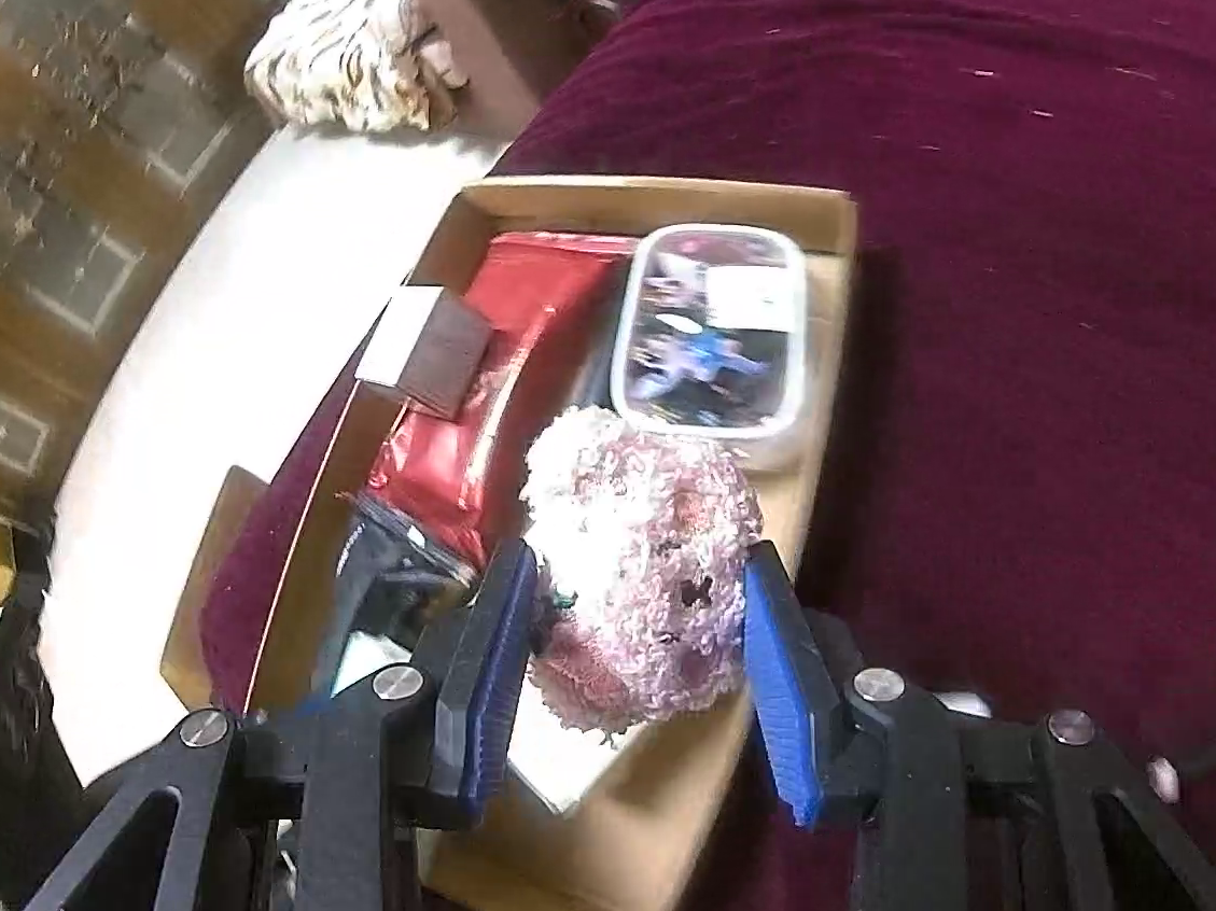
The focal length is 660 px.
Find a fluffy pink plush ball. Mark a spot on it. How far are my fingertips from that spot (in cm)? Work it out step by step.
Where the fingertips would meet: at (633, 567), depth ≈ 12.9 cm
Fluffy pink plush ball: at (641, 559), depth ≈ 10.1 cm
Forward = object depth - fingertip depth = 10.1 - 12.9 = -2.8 cm
Right of the fingertips ≈ 0.1 cm
Down from the fingertips ≈ -0.9 cm
Distance = sqrt(forward^2 + right^2 + down^2) = sqrt((-2.8)^2 + 0.1^2 + (-0.9)^2) = 2.9 cm
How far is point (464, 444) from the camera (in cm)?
26.3
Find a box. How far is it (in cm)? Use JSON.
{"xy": [641, 828], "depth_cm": 20.0}
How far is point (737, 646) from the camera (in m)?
0.104
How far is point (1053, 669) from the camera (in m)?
0.173
